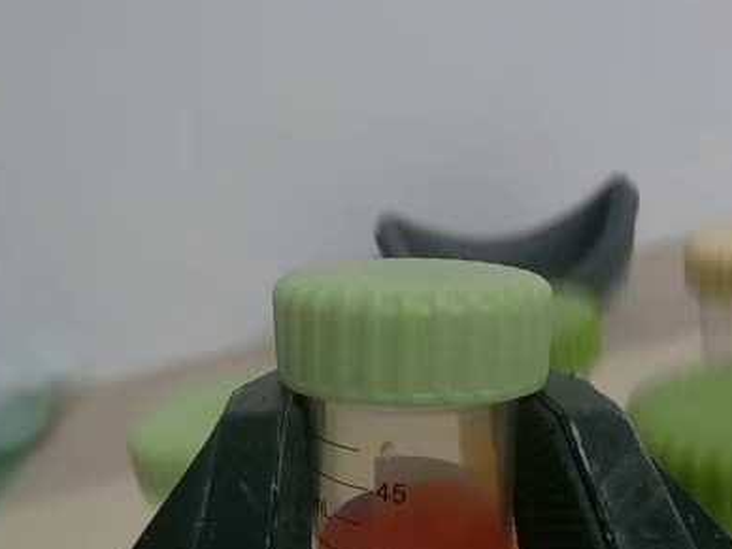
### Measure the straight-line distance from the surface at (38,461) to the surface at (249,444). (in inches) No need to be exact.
Looks like 17 in.

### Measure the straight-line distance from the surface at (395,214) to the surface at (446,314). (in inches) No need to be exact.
Looks like 20 in.

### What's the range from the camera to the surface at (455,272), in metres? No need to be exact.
About 0.09 m from the camera.

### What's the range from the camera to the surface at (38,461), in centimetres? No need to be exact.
That's 45 cm.

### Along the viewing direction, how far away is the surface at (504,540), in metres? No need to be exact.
Looks like 0.09 m.

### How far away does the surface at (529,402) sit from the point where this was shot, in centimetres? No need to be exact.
8 cm.

